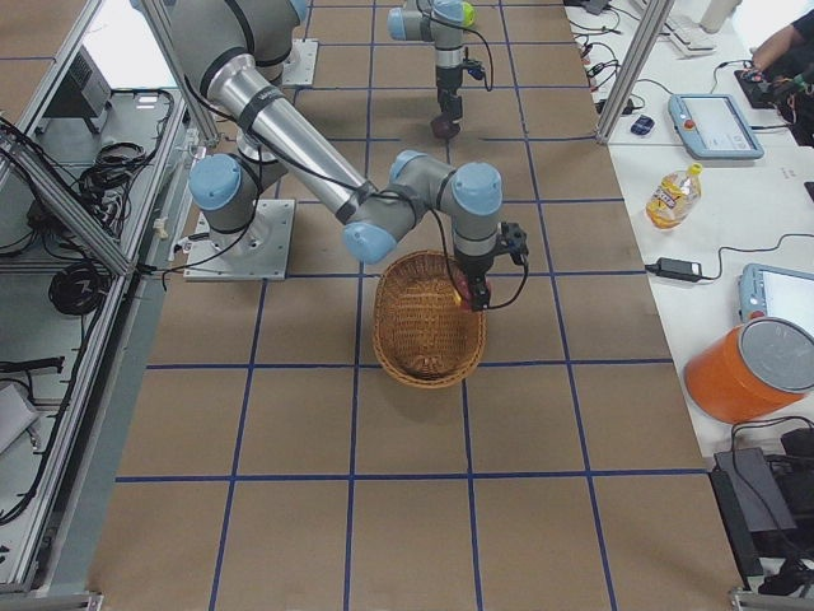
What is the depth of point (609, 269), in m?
1.182
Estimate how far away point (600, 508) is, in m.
0.910
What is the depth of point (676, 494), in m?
0.922
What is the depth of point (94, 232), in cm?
176.9
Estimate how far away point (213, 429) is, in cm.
99.3
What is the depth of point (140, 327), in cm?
200.0
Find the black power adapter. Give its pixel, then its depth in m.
(687, 270), 1.248 m
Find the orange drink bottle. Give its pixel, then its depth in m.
(677, 194), 1.246 m
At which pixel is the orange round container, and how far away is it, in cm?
(756, 369), 91.5 cm
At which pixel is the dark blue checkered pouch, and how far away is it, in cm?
(642, 125), 152.2 cm
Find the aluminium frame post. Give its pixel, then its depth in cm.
(625, 93), 126.2 cm
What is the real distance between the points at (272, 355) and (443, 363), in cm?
39.3
